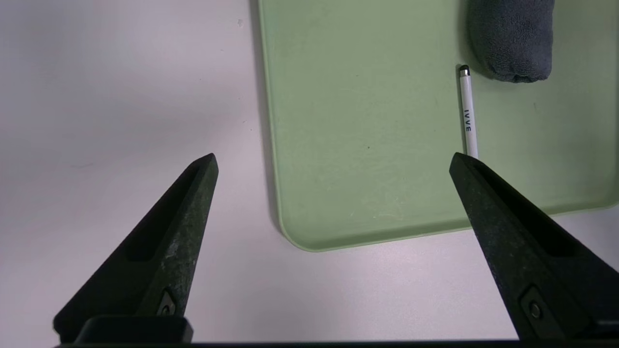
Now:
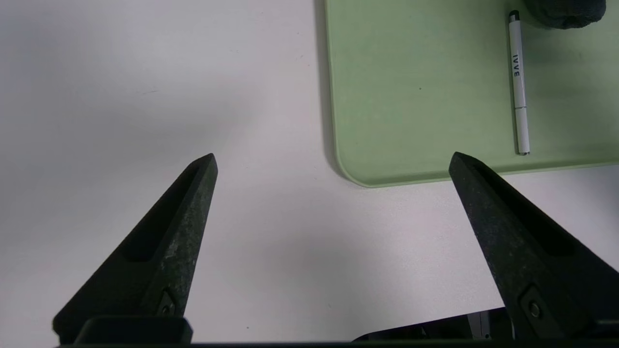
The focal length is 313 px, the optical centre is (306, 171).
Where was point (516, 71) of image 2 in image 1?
[468, 126]
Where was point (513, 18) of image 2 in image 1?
[464, 73]
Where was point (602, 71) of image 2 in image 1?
[557, 123]
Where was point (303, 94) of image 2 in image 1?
[243, 157]
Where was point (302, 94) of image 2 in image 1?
[241, 157]
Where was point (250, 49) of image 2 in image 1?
[187, 113]
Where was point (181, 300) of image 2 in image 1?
on the gripper
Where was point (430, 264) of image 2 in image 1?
[379, 322]
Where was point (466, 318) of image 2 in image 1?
out of view
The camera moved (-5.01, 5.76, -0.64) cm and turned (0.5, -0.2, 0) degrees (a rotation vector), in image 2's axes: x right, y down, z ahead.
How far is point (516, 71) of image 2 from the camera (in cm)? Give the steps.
Match in image 1: (468, 126)
Lens distortion: small
With the camera's turn undone = (468, 126) rotated by (-0.5, 0.2, 0) degrees = (469, 129)
Disparity in y = 129 − 71 = 58 px
Pixels from centre = 129 − 171 = -42 px
Depth = (focal length × move down − pixels from centre × move ahead) / disparity = (313 × 5.76 − (-42) × (-0.64)) / 58 = (1802.88 − 26.88) / 58 = 1776 / 58 = 30.6 cm
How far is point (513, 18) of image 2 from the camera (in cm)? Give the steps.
Match in image 1: (464, 73)
Lens distortion: small
With the camera's turn undone = (464, 73) rotated by (-0.5, 0.2, 0) degrees = (465, 76)
Disparity in y = 76 − 18 = 58 px
Pixels from centre = 76 − 171 = -95 px
Depth = (focal length × move down − pixels from centre × move ahead) / disparity = (313 × 5.76 − (-95) × (-0.64)) / 58 = (1802.88 − 60.8) / 58 = 1742.08 / 58 = 30.0 cm
